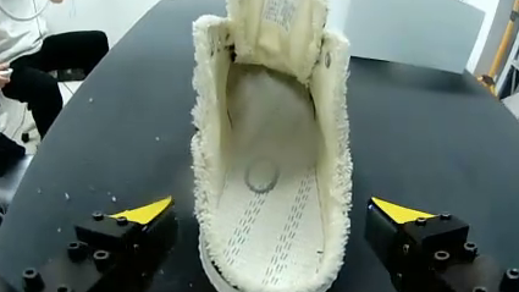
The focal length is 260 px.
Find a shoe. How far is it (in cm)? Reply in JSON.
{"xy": [270, 152], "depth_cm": 18.1}
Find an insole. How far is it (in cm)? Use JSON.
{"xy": [268, 226], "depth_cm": 13.5}
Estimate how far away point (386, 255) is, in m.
0.085
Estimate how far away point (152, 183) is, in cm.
15.9
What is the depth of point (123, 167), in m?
0.165
